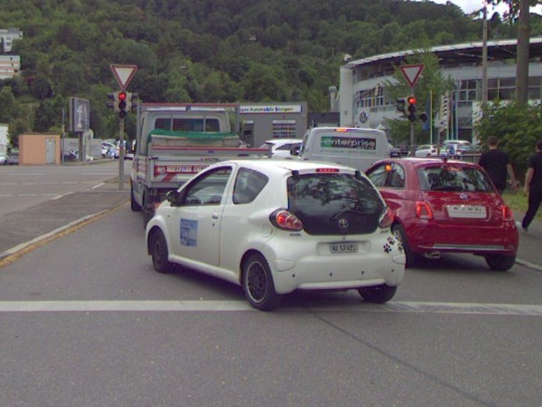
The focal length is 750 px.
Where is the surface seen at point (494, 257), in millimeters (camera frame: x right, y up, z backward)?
(2972, -688, -11168)

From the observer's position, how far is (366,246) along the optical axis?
25.8ft

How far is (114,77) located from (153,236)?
1459cm

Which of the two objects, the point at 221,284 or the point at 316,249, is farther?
the point at 221,284

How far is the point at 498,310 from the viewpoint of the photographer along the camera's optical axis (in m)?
8.28

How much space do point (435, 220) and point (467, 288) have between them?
4.80 ft

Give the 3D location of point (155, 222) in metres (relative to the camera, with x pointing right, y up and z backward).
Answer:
(-1.46, -0.23, -9.33)

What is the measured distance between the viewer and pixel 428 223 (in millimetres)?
10683

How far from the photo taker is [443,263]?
1125 centimetres

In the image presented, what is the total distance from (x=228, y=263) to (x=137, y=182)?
7630mm

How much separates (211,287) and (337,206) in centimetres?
175

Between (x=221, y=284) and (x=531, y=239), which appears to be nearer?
(x=221, y=284)

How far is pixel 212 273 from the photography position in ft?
27.2

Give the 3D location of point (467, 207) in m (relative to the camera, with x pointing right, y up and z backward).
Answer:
(2.58, -0.03, -10.92)

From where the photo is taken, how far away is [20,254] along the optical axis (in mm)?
10056

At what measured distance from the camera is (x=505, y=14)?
29.9 m

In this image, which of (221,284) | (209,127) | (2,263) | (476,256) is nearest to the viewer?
(221,284)

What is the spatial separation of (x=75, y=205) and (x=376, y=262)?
9992 mm

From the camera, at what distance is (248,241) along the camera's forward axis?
24.7 ft

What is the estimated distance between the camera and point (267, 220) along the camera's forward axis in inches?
300

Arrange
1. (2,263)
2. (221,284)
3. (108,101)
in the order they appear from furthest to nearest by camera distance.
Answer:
(108,101), (2,263), (221,284)

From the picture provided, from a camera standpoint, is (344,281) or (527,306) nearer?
(344,281)

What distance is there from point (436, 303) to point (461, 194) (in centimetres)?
299
